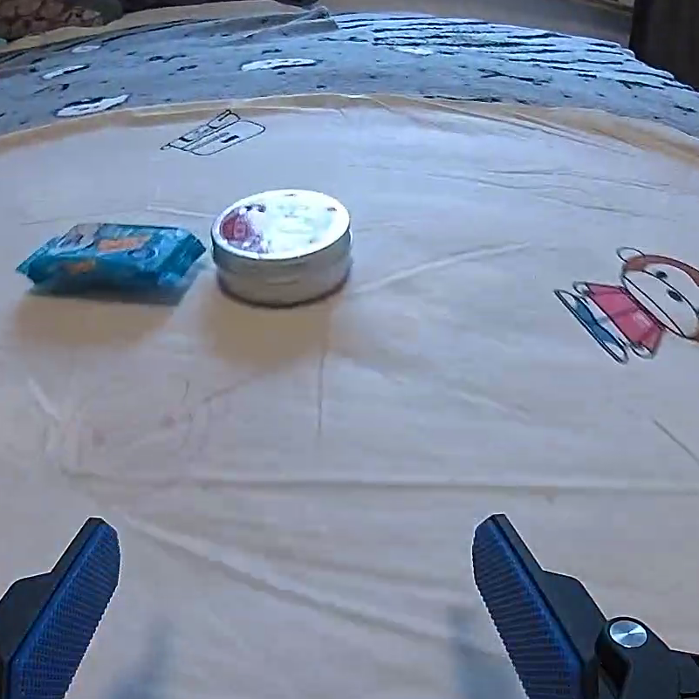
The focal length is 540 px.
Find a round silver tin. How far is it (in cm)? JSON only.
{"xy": [282, 246], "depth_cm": 23.8}
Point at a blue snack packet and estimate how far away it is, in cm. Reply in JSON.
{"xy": [112, 259], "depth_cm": 25.0}
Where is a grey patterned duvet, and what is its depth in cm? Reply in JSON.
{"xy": [380, 50], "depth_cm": 61.2}
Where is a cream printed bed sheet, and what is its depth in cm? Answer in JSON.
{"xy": [380, 407], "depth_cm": 20.3}
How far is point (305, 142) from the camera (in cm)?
38.7
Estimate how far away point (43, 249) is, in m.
0.273
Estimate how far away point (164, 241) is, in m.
0.260
